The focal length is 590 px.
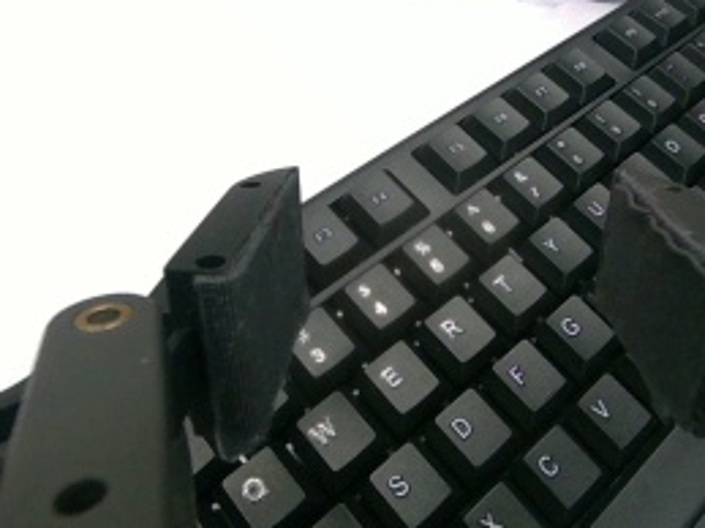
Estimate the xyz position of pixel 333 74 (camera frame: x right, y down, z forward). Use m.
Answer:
(-0.006, -0.067, 0.213)

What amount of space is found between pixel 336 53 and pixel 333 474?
6.05 inches

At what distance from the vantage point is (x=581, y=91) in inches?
7.13

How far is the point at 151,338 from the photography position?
2.94 inches

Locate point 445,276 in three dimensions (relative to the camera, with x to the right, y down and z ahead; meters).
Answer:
(0.023, 0.003, 0.146)

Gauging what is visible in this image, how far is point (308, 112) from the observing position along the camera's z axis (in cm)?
20.3

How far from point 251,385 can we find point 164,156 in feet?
0.413

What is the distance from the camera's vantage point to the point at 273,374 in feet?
0.311

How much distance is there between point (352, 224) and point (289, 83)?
0.076 meters

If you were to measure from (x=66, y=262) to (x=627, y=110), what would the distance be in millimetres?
173

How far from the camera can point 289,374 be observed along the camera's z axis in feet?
0.452

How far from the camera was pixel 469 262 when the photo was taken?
14.9 centimetres

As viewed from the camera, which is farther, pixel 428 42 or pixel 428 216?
pixel 428 42

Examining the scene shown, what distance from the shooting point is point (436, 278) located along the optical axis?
0.146m

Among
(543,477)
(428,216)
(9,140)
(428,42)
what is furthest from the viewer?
(428,42)

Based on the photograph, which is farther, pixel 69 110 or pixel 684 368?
pixel 69 110

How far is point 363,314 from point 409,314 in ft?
0.037

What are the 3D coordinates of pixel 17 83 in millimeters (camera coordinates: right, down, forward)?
(-110, -60, 207)

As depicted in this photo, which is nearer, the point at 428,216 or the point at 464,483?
the point at 464,483

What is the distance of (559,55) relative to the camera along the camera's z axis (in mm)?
193

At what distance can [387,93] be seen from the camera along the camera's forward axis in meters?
0.208

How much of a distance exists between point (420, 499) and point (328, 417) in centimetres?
2.6

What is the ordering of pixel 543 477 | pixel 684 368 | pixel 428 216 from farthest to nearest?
1. pixel 428 216
2. pixel 543 477
3. pixel 684 368
